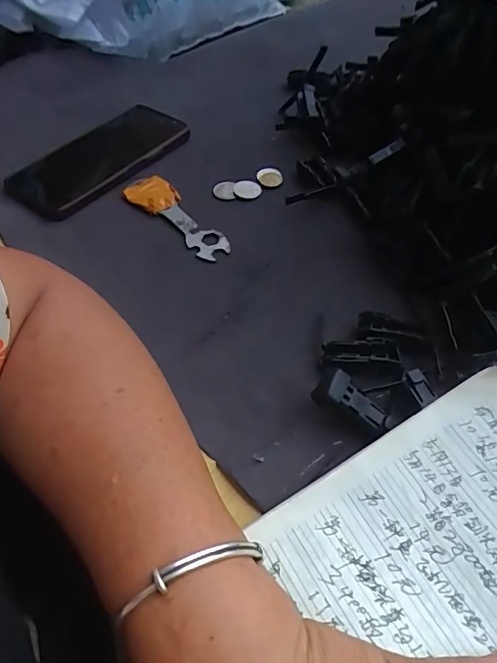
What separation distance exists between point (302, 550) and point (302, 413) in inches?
3.10

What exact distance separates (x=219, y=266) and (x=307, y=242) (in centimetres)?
7.2

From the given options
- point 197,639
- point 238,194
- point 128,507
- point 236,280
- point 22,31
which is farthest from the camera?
point 22,31

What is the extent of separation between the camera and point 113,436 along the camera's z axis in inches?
8.31

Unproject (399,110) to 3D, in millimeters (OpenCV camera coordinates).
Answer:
(113, -166, 354)

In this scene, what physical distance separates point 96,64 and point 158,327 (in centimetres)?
41.6

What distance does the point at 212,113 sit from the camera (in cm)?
46.4

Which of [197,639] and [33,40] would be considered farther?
[33,40]

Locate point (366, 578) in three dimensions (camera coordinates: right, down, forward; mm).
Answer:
(56, 116, 222)

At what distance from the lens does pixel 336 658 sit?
182 mm

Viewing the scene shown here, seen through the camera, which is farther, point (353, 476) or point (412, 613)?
point (353, 476)

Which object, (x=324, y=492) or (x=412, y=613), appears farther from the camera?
(x=324, y=492)

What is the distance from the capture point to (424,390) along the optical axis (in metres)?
0.275

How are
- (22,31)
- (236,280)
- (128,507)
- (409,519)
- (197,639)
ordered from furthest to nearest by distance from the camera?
(22,31)
(236,280)
(409,519)
(128,507)
(197,639)

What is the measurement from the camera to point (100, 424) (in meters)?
0.212

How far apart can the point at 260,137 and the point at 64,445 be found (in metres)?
0.376

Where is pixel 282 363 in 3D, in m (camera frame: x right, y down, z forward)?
(0.022, 0.021, 0.306)

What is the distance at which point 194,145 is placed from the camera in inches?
17.97

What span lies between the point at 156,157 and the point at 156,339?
0.210 metres

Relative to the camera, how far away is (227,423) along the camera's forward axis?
0.918 feet

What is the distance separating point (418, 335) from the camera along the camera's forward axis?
29.7 cm

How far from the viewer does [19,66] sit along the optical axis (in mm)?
504

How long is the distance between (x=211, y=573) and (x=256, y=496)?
7.0 cm
